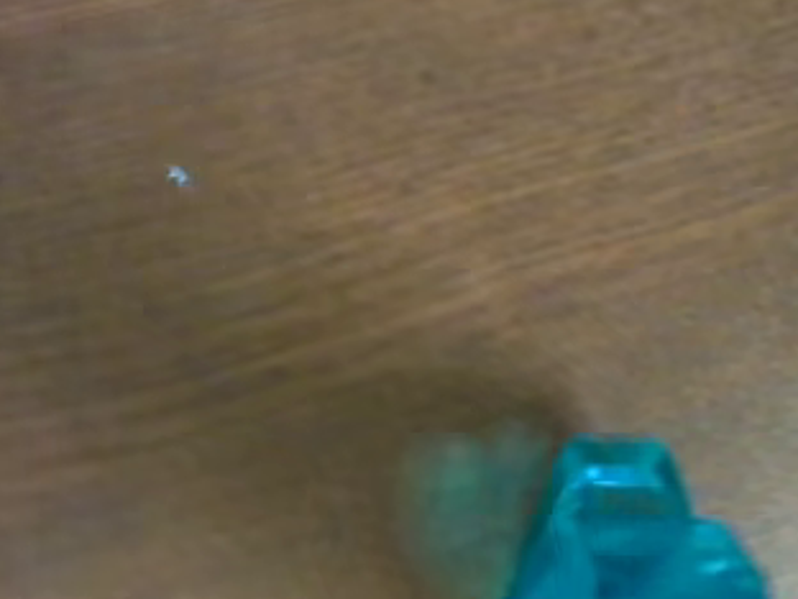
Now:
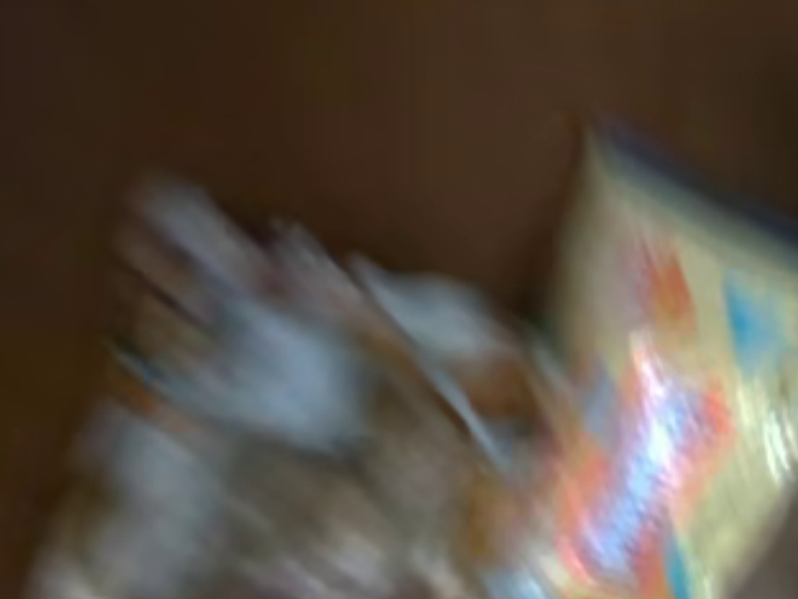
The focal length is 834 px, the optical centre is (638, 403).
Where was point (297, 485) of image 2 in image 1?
out of view
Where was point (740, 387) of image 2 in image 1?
out of view
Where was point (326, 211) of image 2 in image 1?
out of view
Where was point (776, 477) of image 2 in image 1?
out of view
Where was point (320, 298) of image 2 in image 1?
out of view
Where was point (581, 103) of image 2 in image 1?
out of view
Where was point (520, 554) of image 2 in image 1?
out of view
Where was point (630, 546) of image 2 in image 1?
out of view
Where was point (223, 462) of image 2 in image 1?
out of view
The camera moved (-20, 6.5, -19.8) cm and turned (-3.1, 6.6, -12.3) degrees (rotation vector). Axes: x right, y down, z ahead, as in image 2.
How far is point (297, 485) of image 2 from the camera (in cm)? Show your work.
In image 1: out of view, so can't triangulate
Depth by eye ≈ 31.7 cm
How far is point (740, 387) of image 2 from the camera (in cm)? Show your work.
In image 1: out of view, so can't triangulate
Depth by eye ≈ 35.3 cm
